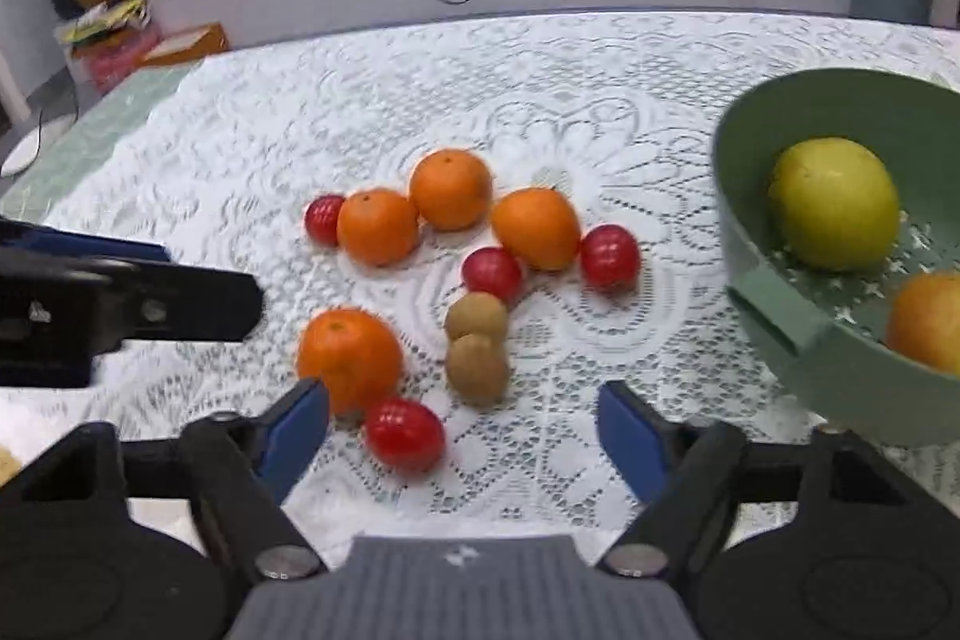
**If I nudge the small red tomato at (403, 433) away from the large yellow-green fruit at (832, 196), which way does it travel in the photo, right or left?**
Left.

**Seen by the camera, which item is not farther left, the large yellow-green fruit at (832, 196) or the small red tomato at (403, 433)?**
The large yellow-green fruit.

